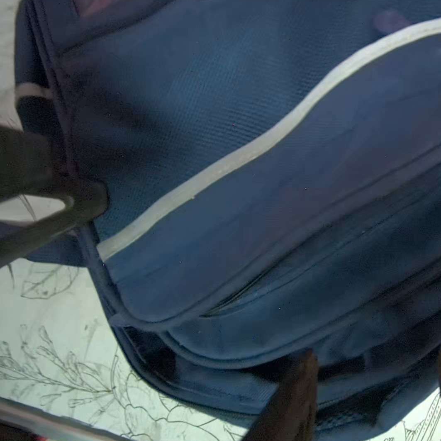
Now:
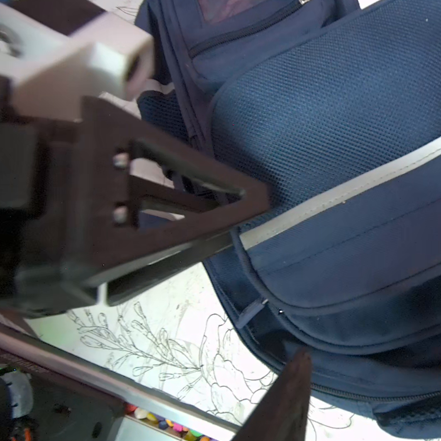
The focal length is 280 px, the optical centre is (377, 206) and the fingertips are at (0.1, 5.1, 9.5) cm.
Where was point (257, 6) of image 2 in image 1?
out of view
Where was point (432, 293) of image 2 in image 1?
[306, 295]
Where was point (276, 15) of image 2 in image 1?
[154, 4]
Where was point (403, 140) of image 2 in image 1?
[257, 120]
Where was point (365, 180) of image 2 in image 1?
[215, 170]
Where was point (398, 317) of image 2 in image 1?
[274, 325]
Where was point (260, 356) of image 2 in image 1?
[145, 377]
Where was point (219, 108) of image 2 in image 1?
[78, 111]
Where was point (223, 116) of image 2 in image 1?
[83, 119]
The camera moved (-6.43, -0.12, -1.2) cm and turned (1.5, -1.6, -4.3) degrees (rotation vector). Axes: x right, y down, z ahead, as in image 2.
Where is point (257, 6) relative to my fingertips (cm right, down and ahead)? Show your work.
In image 1: out of view, so can't triangulate
Depth: about 22.5 cm
Right of the camera: about -9.7 cm
Down from the camera: about -15.0 cm
From the fingertips = (right, down, depth) - fingertips = (-9.7, -15.0, 22.5) - (0.1, 5.1, 9.5) = (-9.8, -20.1, 13.0) cm
Between the fingers? no
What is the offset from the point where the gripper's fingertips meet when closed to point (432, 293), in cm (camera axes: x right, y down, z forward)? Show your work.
In image 1: (306, 295)
Lens distortion: small
With the camera's turn undone = (306, 295) rotated by (-1.5, 1.6, 4.3) degrees = (307, 297)
Parallax in x = 307 - 432 = -125 px
Pixels from centre = 307 - 377 = -70 px
Depth = (focal length * move right - pixels from centre * move ahead) / parallax = (280 * (-6.43) - (-70) * (-1.2)) / (-125) = (-1800.4 - 84) / (-125) = -1884.4 / (-125) = 15.1 cm
Right of the camera: about 2.9 cm
Down from the camera: about 4.3 cm
From the fingertips = (right, down, depth) - fingertips = (2.9, 4.3, 15.1) - (0.1, 5.1, 9.5) = (2.8, -0.8, 5.6) cm
Between the fingers? no
